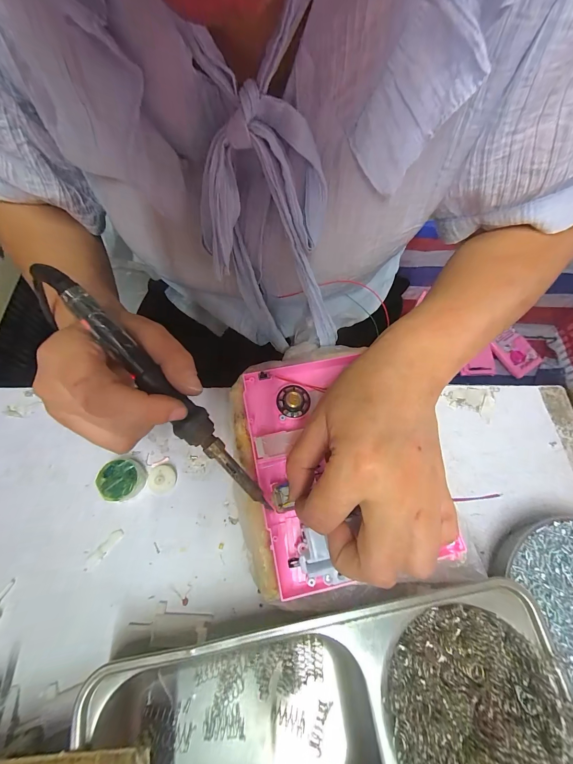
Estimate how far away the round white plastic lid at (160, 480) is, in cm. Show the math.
Edges: (162, 463), (162, 493)
Physical span ≈ 2.6 cm
Span in the image = 493 - 463 = 30 px
Focal length ≈ 290 px
Depth = focal length · physical span / span in the image = 290 · 2.6 / 30 = 25.1 cm
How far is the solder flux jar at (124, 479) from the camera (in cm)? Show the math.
Edges: (95, 479), (147, 479)
Physical span ≈ 4.3 cm
Span in the image = 147 - 95 = 52 px
Depth = focal length · physical span / span in the image = 290 · 4.3 / 52 = 24.0 cm
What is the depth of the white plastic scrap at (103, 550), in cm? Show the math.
Edges: (122, 530), (83, 569)
Physical span ≈ 4.4 cm
Span in the image = √((122 - 83)² + (569 - 530)²) = 55 px
Depth = focal length · physical span / span in the image = 290 · 4.4 / 55 = 23.2 cm
